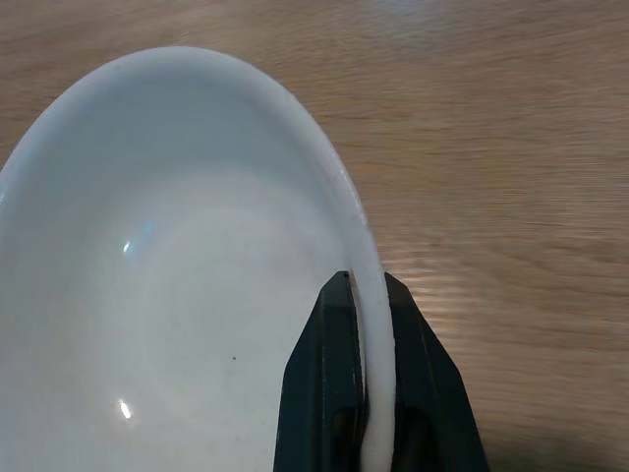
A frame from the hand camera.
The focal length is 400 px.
Question: Work out how far the bowl located at 178,276 is from the camera's viewpoint. (in centimeters) Roughly is fine.
Answer: approximately 13 centimetres

Question: Work out how far pixel 406,235 is from the camera's viewpoint. (in centimeters) Roughly is fine.
Answer: approximately 14 centimetres

Question: Work out how far pixel 340,179 is from the camera's viewpoint. (in centimeters) Roughly is fine.
Answer: approximately 7 centimetres

Question: Work out how far pixel 410,234 is from the camera's viewpoint. (in centimeters) Roughly is fine.
Answer: approximately 14 centimetres

Question: Work out how far pixel 28,332 is from the camera's viewpoint. (in centimeters) Roughly is fine.
Answer: approximately 13 centimetres

Question: Work out how far pixel 258,181 is from the camera's viewpoint. (in centimeters) Roughly is fine.
Answer: approximately 12 centimetres

Question: Give the depth of pixel 562,278 relative to the camera. (in centimeters) Roughly is fine.
Answer: approximately 13 centimetres

